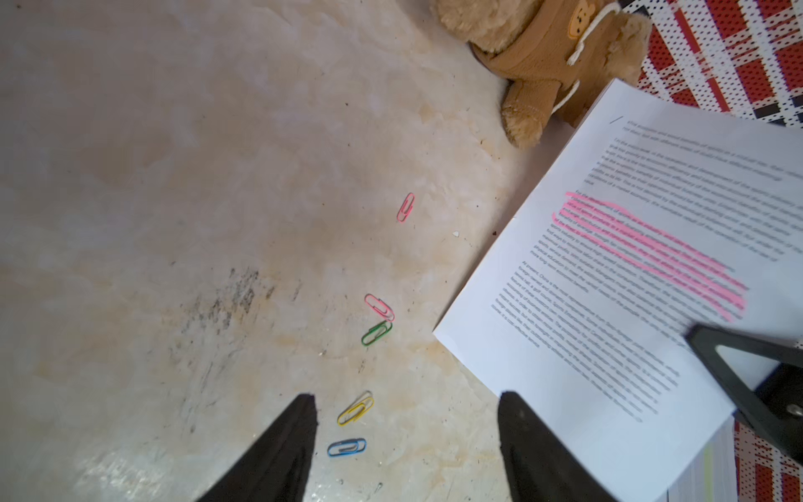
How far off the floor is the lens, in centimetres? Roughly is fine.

It's 21 cm up.

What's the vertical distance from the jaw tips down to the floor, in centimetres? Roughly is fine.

The tips are 12 cm up.

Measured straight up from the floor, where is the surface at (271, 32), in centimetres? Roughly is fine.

Its height is 0 cm.

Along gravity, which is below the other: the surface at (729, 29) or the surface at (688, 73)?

It's the surface at (688, 73).

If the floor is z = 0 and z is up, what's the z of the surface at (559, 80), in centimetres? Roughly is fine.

It's 5 cm up.

